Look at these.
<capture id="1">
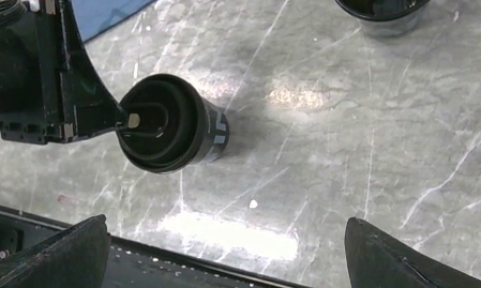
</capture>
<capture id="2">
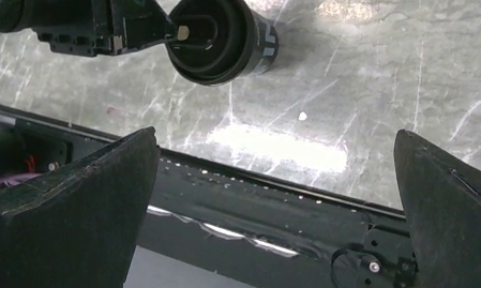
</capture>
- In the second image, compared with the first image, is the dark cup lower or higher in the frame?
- Higher.
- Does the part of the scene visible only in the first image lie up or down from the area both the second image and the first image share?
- Up.
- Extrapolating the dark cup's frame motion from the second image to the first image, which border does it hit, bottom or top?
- Bottom.
